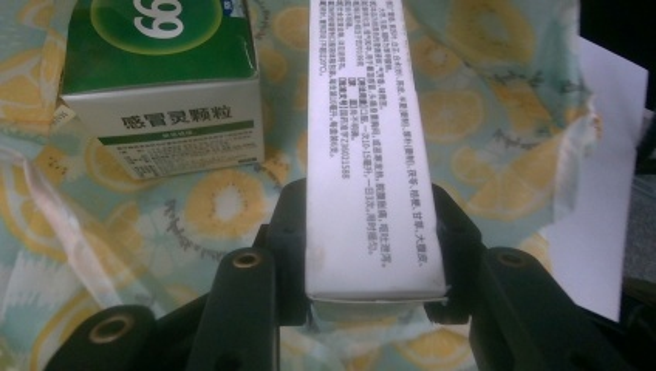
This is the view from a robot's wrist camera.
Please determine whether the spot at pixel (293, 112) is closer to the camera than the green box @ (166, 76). No
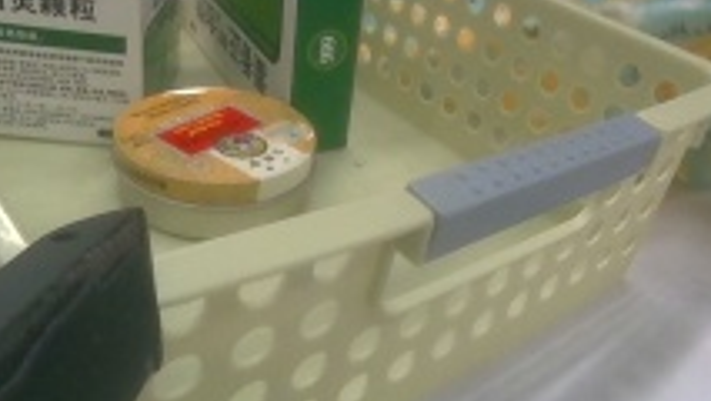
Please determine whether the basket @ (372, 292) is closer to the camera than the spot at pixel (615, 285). Yes
